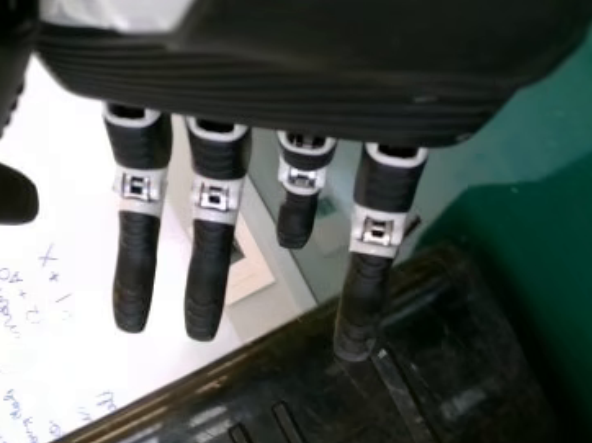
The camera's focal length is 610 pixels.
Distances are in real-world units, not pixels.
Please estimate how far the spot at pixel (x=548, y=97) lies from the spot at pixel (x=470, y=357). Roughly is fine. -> about 10 cm
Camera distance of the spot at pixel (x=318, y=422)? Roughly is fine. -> about 21 cm
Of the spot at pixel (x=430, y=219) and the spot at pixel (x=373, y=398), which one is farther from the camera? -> the spot at pixel (x=430, y=219)
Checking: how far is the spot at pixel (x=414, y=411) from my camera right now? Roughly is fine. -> about 22 cm
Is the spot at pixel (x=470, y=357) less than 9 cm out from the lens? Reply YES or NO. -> NO
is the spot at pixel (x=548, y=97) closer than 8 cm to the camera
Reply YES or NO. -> NO
